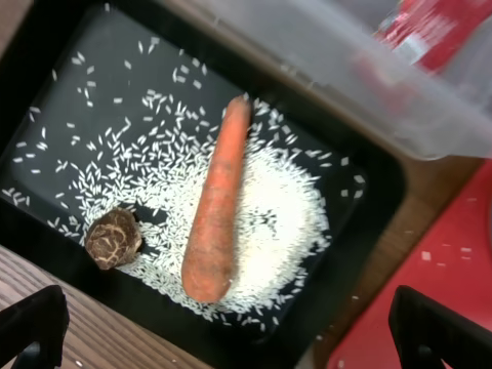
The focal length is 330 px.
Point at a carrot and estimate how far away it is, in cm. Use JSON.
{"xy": [208, 262], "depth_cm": 22.2}
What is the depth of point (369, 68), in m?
0.17
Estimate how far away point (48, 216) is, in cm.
25.0
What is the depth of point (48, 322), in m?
0.09
